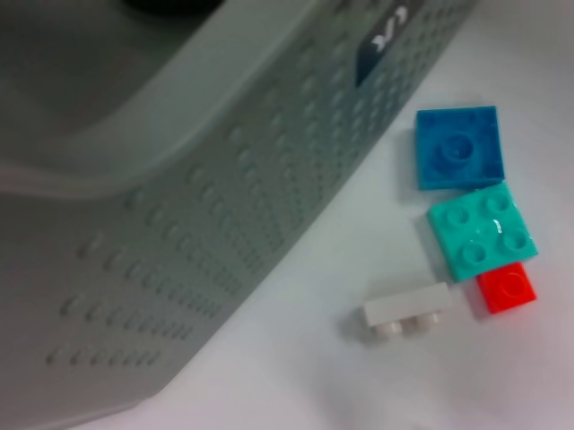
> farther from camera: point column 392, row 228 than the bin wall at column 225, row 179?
yes
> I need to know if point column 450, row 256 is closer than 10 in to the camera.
yes
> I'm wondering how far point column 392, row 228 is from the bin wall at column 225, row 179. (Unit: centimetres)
12.9 cm
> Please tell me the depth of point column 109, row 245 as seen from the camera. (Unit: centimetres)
I'd say 9.0 cm.
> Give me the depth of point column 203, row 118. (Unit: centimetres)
Close to 7.0 cm.
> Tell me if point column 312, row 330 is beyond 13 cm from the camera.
yes
